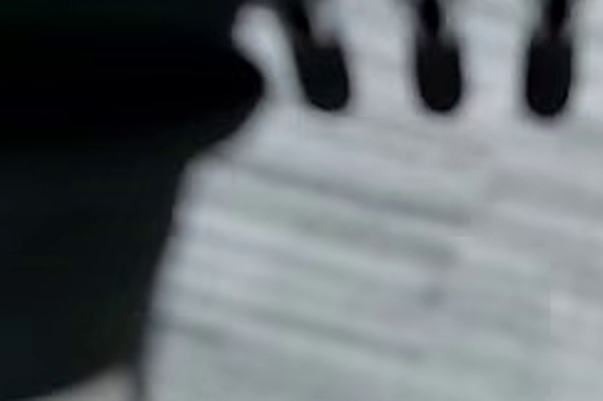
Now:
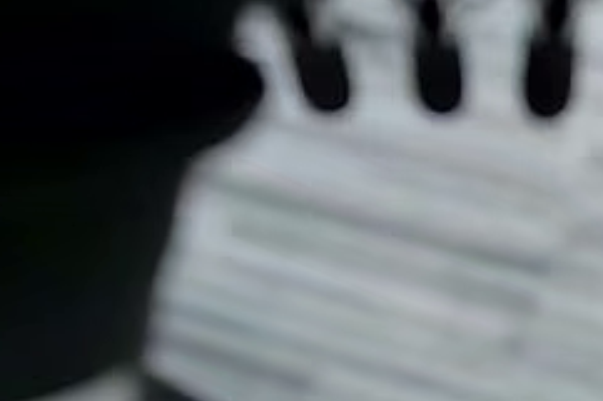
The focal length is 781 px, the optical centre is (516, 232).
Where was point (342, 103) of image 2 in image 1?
on the gripper
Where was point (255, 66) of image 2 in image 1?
on the gripper
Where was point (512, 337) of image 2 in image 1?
[431, 288]
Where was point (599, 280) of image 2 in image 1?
[520, 232]
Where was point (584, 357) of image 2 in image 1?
[505, 307]
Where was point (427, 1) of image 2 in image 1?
on the gripper
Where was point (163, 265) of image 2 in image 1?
on the gripper
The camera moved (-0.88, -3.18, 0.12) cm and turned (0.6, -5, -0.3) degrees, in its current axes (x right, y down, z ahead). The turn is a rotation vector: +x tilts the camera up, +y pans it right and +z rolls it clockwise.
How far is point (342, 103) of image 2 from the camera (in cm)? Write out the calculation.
Match in image 1: it moves with the camera, so can't triangulate
Depth ≈ 15.9 cm
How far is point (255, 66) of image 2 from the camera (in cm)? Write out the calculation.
Match in image 1: it moves with the camera, so can't triangulate
Depth ≈ 6.9 cm
